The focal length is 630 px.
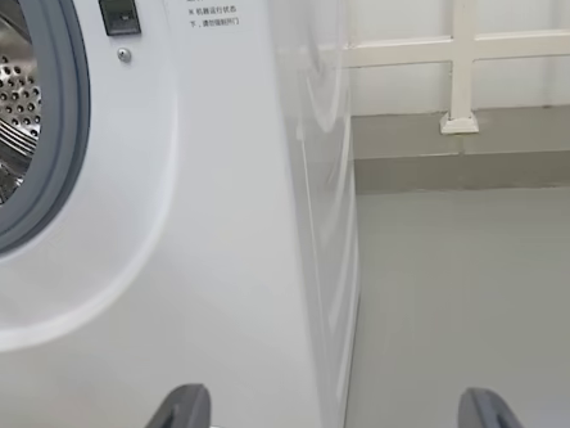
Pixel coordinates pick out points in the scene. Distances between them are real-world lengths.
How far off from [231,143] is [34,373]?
28.2 centimetres

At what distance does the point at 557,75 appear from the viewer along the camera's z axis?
4.193 feet

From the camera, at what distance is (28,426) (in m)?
0.565

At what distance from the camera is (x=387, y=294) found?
0.904 metres

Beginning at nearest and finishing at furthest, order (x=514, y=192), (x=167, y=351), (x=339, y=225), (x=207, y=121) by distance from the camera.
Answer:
(x=207, y=121)
(x=167, y=351)
(x=339, y=225)
(x=514, y=192)

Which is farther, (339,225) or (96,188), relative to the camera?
(339,225)

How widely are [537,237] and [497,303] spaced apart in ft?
0.671

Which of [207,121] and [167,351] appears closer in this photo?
[207,121]

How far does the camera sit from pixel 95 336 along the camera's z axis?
1.646ft

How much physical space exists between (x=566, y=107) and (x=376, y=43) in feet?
1.369

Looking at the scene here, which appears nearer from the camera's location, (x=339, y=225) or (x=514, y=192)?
(x=339, y=225)

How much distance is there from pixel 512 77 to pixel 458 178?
0.903 feet

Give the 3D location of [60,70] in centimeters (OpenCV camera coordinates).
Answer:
(-14.0, -8.8, 41.8)

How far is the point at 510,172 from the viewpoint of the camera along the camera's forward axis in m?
1.152

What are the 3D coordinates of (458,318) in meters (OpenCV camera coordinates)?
(0.235, 0.141, 0.840)

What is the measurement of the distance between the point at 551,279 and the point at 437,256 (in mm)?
174

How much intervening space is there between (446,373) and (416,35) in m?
0.690

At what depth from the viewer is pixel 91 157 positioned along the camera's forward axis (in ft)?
1.474

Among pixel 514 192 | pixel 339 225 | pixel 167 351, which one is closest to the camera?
pixel 167 351

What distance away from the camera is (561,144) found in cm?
113.8

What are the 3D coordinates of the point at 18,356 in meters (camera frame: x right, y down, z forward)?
(-0.221, 0.119, 0.525)

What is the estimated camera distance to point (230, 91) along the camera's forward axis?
393mm

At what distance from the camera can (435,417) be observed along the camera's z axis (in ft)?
2.235
